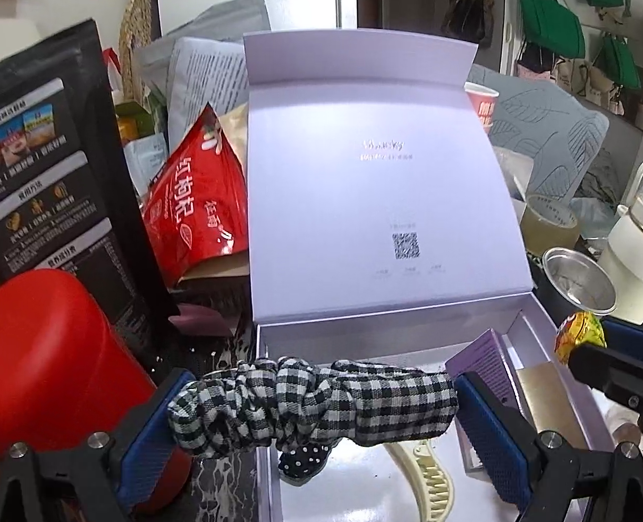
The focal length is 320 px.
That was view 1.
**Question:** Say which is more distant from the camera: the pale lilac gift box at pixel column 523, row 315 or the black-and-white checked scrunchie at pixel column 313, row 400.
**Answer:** pale lilac gift box

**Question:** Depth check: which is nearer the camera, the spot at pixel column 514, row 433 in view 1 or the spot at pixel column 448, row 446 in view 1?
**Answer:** spot at pixel column 514, row 433 in view 1

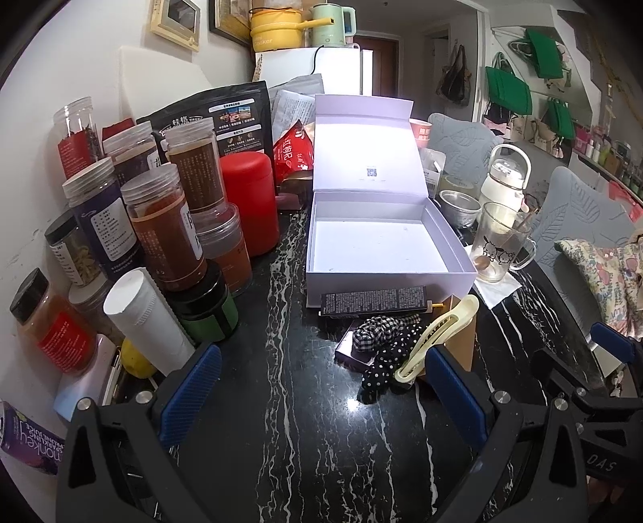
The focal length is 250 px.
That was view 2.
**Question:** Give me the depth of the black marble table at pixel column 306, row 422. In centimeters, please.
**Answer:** 20.5

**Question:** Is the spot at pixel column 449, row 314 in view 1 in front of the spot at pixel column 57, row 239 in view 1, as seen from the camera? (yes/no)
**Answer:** No

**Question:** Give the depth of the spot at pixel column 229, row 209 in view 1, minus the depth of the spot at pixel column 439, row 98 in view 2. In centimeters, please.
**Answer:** -172.3

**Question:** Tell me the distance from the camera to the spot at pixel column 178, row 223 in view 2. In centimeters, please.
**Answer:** 19.1

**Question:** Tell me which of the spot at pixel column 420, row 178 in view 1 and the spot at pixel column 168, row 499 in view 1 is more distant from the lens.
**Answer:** spot at pixel column 420, row 178 in view 1

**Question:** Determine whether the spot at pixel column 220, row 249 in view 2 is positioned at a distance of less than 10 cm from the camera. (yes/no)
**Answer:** No

